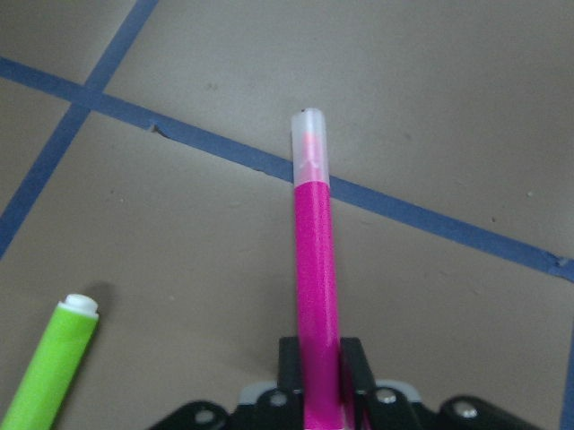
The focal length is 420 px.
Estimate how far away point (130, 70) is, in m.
0.20
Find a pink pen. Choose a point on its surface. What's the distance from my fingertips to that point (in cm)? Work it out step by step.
Where the fingertips would meet: pixel (319, 365), depth ≈ 16.0 cm
Pink pen: pixel (317, 322), depth ≈ 15.3 cm
Forward = object depth - fingertip depth = 15.3 - 16.0 = -0.7 cm
Right of the fingertips ≈ -0.1 cm
Down from the fingertips ≈ -1.8 cm
Distance = √(forward² + right² + down²) = √((-0.7)² + (-0.1)² + (-1.8)²) = 1.9 cm
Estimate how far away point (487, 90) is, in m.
0.21
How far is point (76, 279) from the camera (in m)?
0.17
